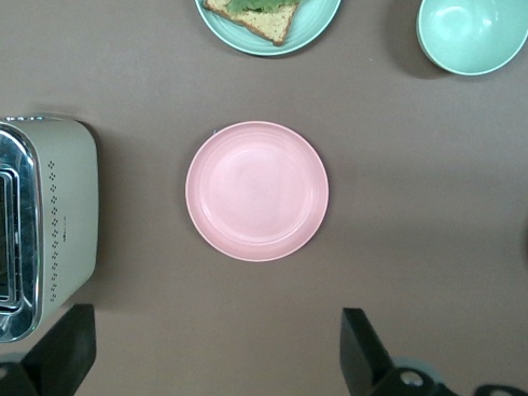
What is the separation between the fingertips and the pink plate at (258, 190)? Round it. Tell me briefly. 44 cm away.
